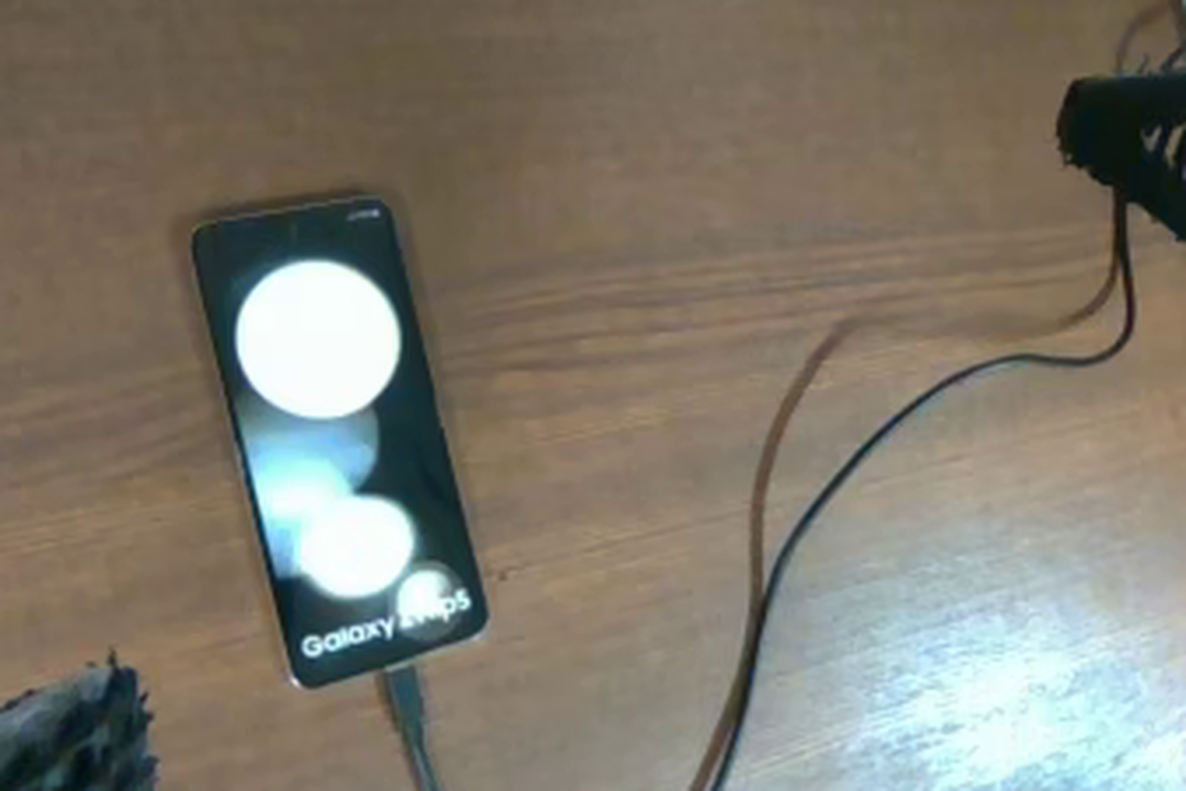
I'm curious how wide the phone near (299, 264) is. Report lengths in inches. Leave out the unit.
2.7

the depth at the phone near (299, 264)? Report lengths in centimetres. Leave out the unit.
40.3

